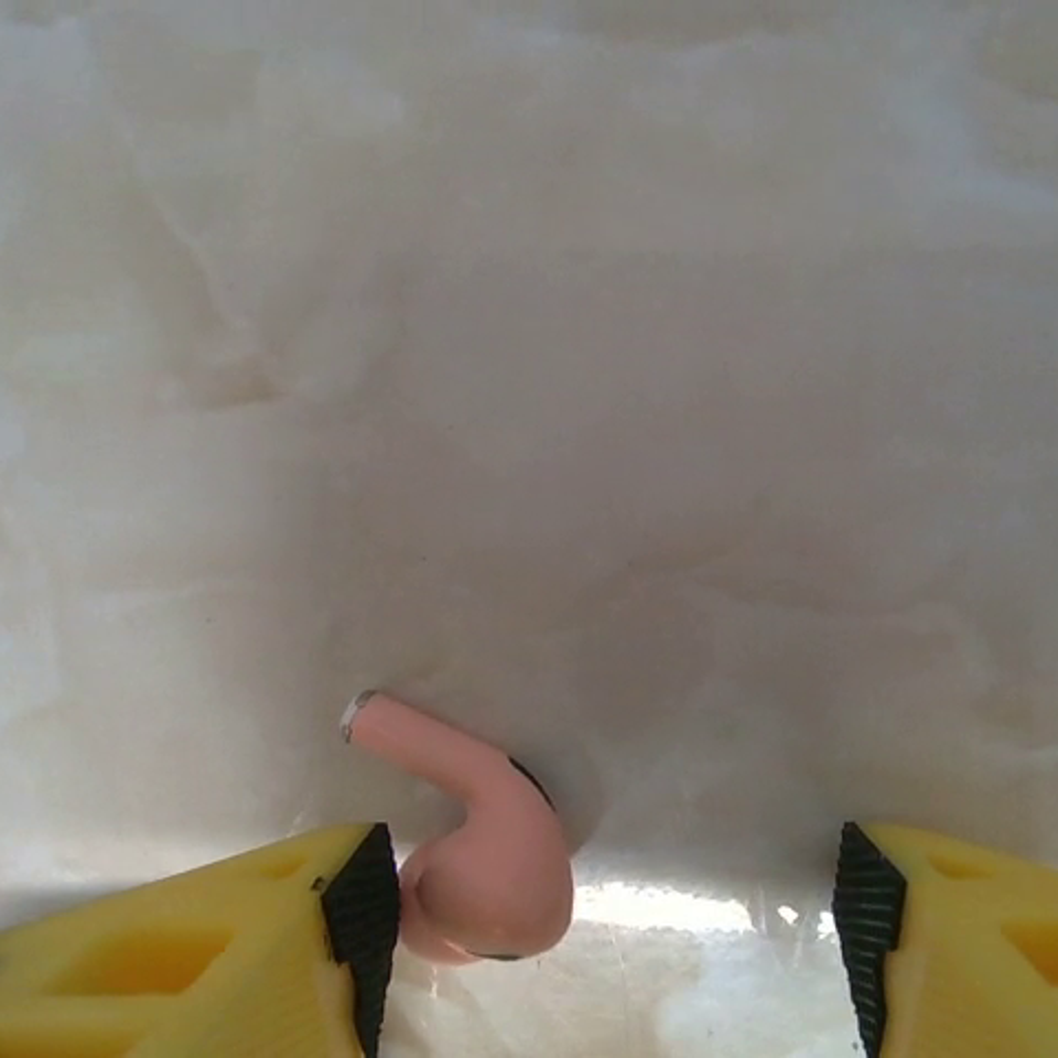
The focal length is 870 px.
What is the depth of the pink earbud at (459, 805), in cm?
9.2
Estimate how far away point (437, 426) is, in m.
0.09
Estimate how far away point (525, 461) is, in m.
0.09
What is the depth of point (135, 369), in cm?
9.4
